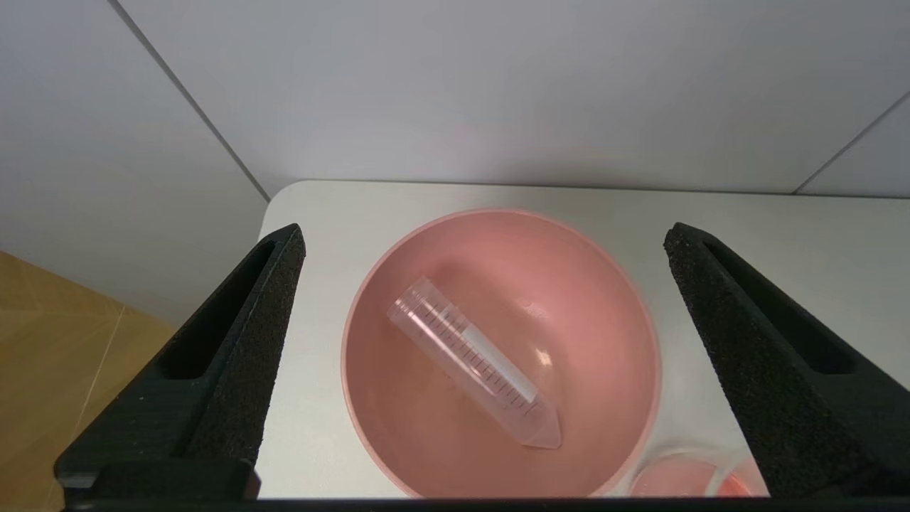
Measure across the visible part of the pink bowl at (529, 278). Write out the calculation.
Real span ≈ 14.9 cm
Edges: (342, 353), (658, 353)
Span in the image = 658 - 342 = 316 px
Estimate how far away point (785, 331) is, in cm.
8.5
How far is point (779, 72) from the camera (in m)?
0.232
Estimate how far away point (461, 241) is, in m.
0.263
